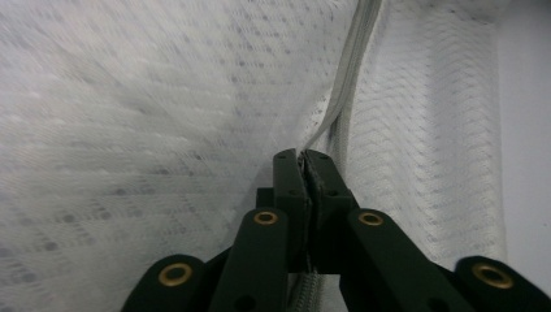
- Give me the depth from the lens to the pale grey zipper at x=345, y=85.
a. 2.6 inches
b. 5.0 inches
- b. 5.0 inches
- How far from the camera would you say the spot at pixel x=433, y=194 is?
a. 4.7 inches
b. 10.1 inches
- a. 4.7 inches
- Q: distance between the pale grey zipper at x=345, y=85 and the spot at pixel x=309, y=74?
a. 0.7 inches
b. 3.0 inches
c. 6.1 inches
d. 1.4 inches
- a. 0.7 inches
